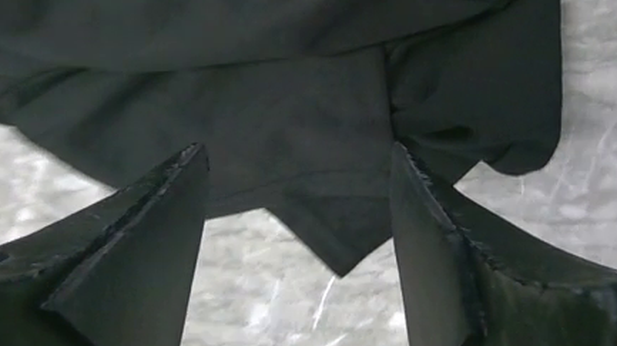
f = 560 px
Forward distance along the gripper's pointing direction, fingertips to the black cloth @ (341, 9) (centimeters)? 6.1 cm
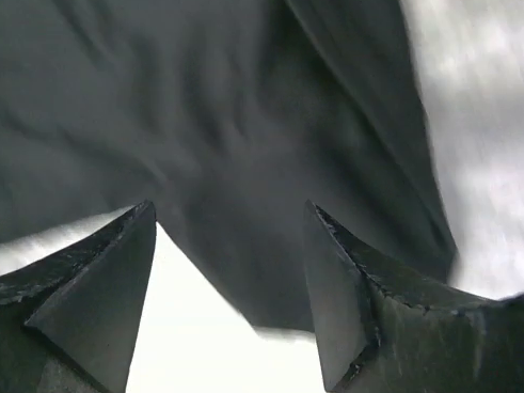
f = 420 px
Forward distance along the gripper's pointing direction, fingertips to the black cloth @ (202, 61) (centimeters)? 8.7 cm
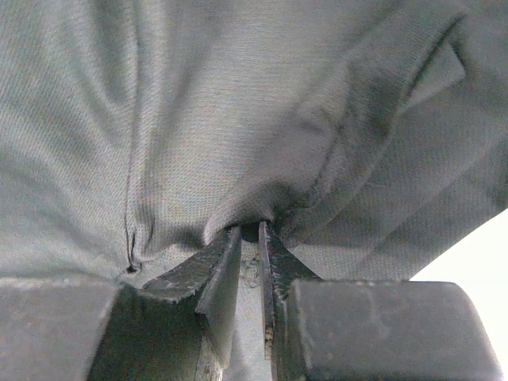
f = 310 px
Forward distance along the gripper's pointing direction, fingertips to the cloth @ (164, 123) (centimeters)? 1.9 cm
